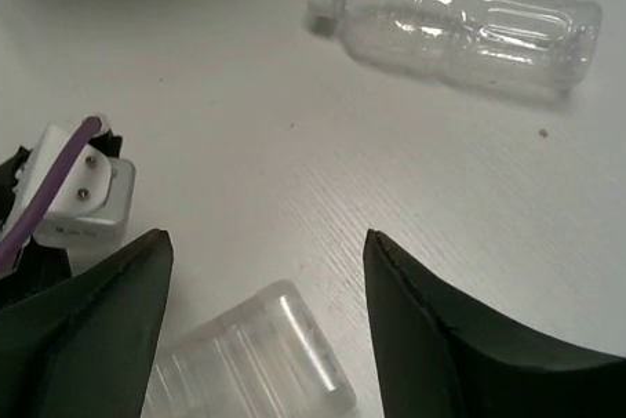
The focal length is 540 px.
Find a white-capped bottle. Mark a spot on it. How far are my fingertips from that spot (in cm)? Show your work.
Where the fingertips would meet: at (267, 243), depth: about 14.9 cm
White-capped bottle: at (417, 22), depth: about 41.4 cm
Forward = object depth - fingertip depth = 41.4 - 14.9 = 26.5 cm
Right of the fingertips: about 10.4 cm
Down from the fingertips: about -14.0 cm
Straight-line distance = sqrt(forward^2 + right^2 + down^2) = sqrt(26.5^2 + 10.4^2 + (-14.0)^2) = 31.7 cm
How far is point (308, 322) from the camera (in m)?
0.29
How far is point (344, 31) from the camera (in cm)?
45.1
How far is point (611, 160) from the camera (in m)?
0.38
